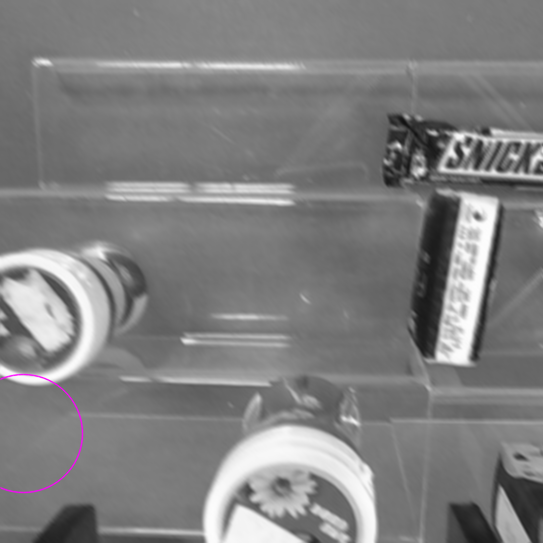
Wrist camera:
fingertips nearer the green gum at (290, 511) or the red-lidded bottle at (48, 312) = the green gum
